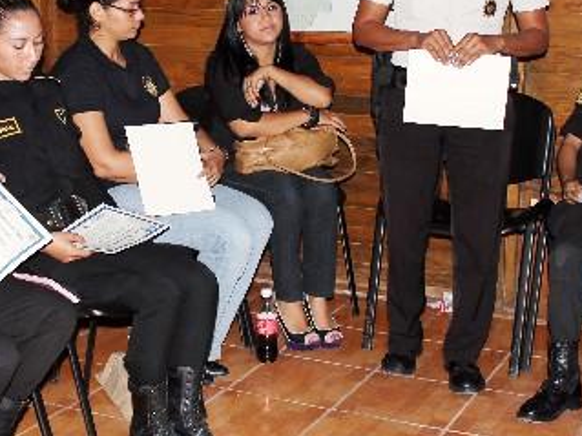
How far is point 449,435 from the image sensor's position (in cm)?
325

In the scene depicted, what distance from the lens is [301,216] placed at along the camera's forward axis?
3848 mm

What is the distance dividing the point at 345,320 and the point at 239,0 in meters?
1.25

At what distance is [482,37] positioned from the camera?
10.9 ft

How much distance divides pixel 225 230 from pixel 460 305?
788 mm

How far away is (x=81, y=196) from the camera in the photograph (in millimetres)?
3069

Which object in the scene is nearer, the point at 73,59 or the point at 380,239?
the point at 73,59

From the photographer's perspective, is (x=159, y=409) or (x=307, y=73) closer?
(x=159, y=409)

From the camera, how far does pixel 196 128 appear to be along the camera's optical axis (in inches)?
145

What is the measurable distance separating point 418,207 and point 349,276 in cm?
82

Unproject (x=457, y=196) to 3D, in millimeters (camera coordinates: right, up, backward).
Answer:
(508, 68, -3521)

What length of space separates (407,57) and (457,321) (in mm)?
843

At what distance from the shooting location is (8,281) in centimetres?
276

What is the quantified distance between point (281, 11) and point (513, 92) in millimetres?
828

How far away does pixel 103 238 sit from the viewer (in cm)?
295

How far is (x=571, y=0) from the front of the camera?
3990mm

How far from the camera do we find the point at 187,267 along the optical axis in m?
3.03

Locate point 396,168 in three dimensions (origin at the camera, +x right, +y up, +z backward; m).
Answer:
(0.33, 0.15, -3.54)

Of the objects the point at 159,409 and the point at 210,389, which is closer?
the point at 159,409

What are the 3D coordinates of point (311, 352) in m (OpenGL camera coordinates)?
(0.07, -0.46, -3.90)

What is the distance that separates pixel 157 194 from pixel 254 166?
55cm
